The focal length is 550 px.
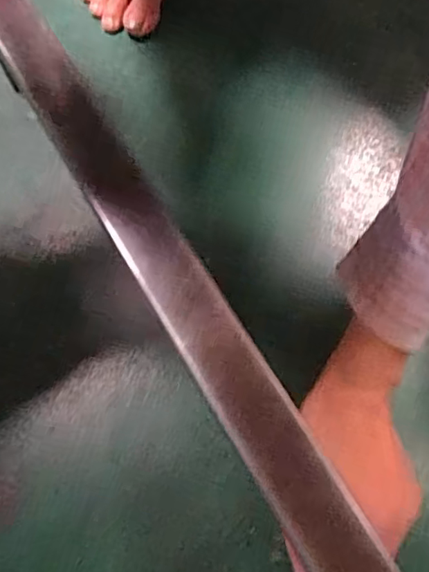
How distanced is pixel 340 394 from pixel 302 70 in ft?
0.979

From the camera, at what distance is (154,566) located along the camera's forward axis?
0.329 metres

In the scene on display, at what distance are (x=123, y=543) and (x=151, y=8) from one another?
1.331 ft

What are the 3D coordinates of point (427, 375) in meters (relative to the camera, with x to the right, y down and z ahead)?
(0.143, 0.059, 0.356)

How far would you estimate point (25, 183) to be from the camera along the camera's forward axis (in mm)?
419

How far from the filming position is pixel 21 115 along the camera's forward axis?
43.7 centimetres

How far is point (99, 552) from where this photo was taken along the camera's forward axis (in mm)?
333

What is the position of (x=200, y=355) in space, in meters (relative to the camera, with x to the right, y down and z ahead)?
(-0.005, 0.030, 0.237)

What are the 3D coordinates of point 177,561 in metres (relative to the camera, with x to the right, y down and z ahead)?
(-0.021, 0.165, 0.329)

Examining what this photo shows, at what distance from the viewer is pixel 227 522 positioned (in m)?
0.333

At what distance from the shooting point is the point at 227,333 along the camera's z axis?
239mm

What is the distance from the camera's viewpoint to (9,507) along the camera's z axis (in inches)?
13.35

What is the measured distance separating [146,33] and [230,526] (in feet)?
1.266

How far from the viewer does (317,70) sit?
46.9cm

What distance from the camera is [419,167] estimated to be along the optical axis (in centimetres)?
27.5
